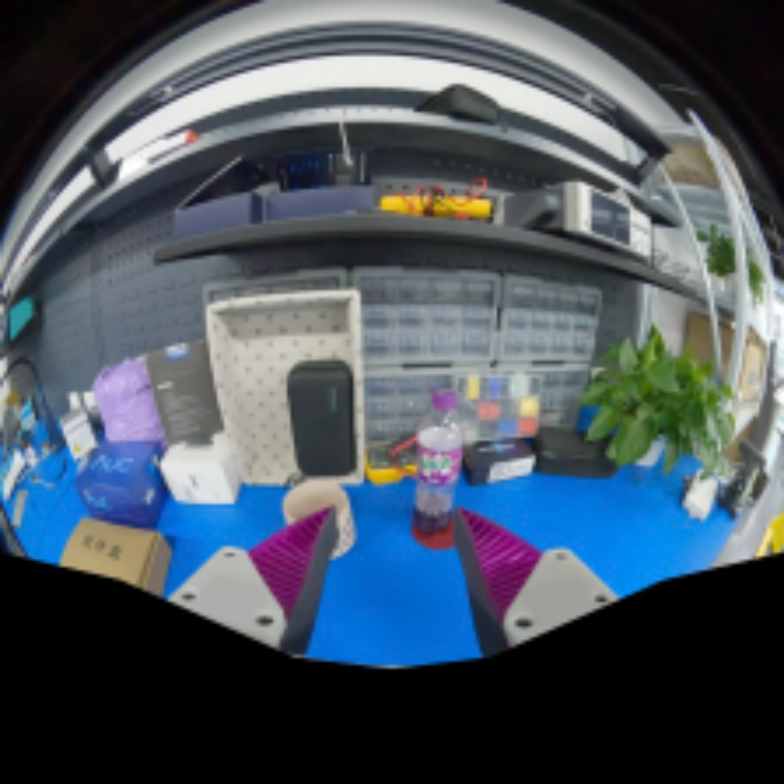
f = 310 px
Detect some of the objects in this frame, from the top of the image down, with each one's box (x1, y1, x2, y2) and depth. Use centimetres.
- blue box: [262, 186, 374, 220]; 41.6 cm
- blue box: [175, 192, 262, 238]; 35.9 cm
- beige pegboard tray: [206, 290, 364, 486]; 50.9 cm
- dark gray box: [147, 340, 224, 448]; 47.7 cm
- black case: [287, 360, 357, 476]; 48.2 cm
- plastic bottle: [413, 392, 462, 536]; 36.3 cm
- black case: [536, 427, 616, 480]; 53.4 cm
- white box: [161, 434, 242, 504]; 44.9 cm
- yellow multimeter: [364, 438, 416, 486]; 55.8 cm
- beige cup: [284, 480, 357, 560]; 43.8 cm

